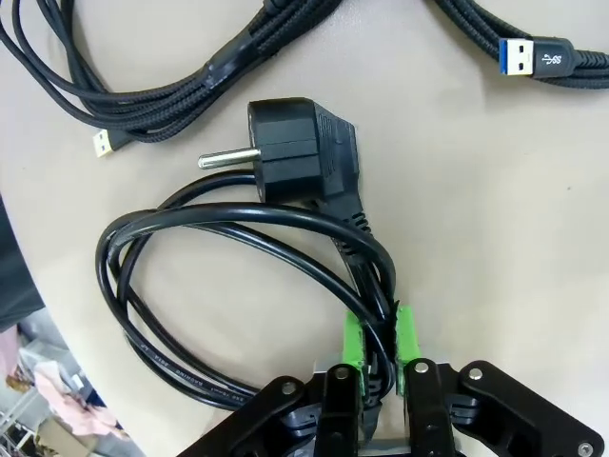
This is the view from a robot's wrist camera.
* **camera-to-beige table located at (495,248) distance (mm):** 138
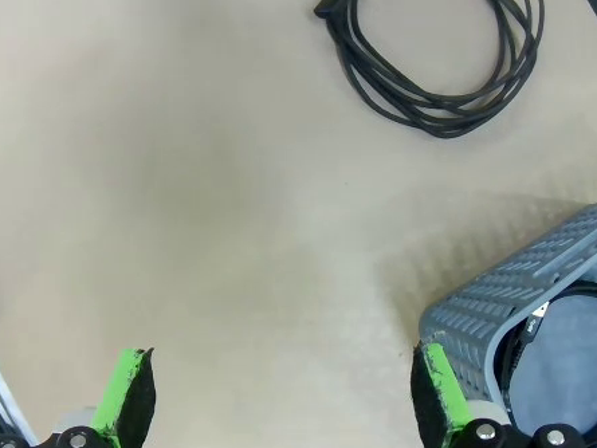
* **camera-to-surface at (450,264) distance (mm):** 345
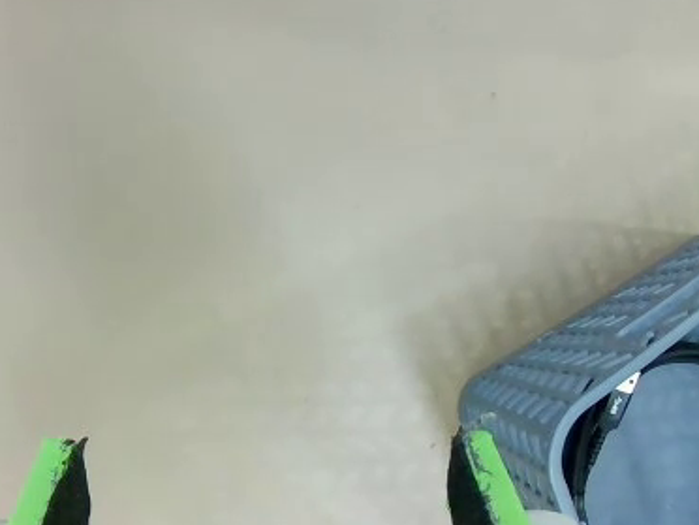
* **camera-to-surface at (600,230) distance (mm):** 367
